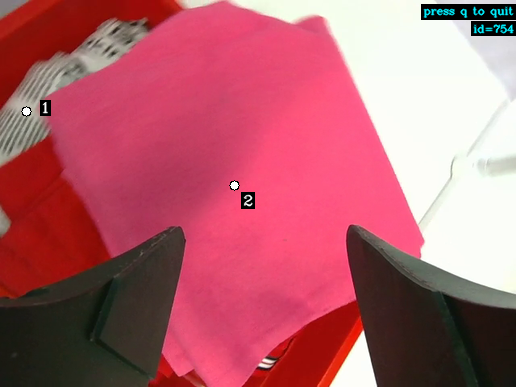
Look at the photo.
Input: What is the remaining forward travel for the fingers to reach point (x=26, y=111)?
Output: Roughly 149 millimeters.
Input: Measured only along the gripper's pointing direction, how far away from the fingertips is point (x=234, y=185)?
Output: Roughly 88 millimeters.
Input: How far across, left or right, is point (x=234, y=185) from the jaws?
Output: 24 millimeters to the left.
